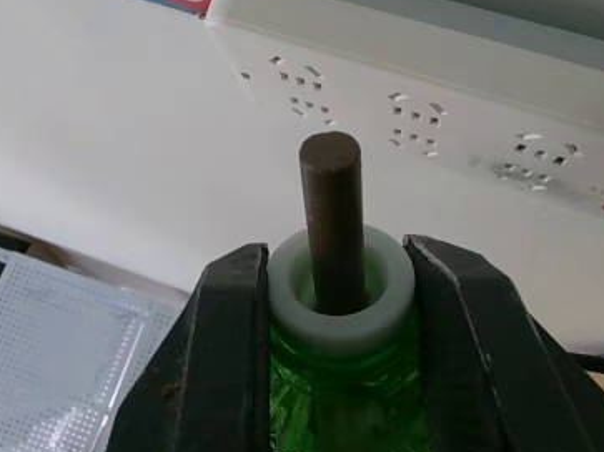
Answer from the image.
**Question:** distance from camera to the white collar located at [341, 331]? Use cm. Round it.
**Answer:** About 8 cm from the camera.

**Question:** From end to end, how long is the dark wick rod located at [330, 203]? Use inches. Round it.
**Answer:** I'd guess 1 in.

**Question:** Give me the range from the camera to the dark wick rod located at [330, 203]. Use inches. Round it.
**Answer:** It's about 3 in away.

